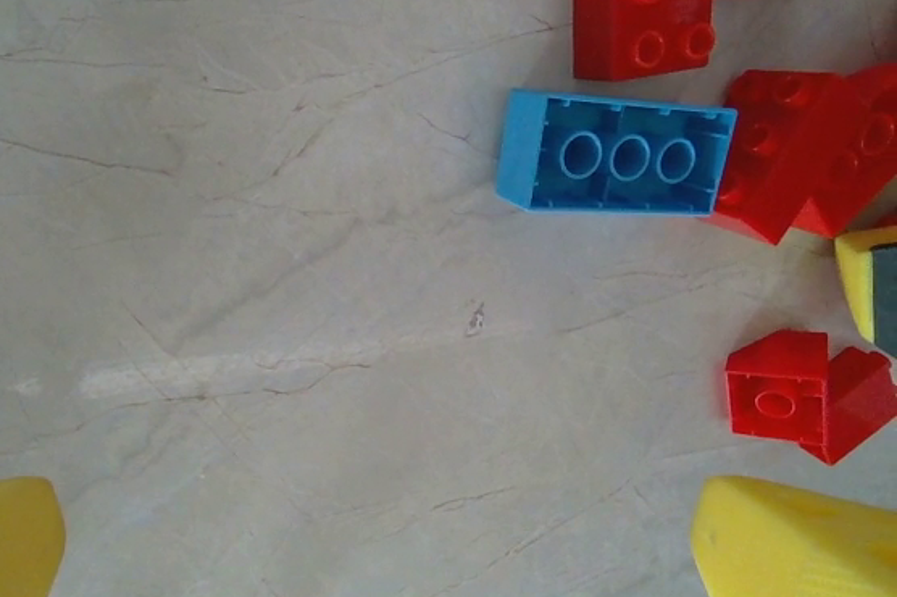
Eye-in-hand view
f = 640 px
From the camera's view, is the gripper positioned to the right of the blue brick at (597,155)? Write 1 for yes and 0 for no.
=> 0
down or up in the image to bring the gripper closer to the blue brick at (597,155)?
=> up
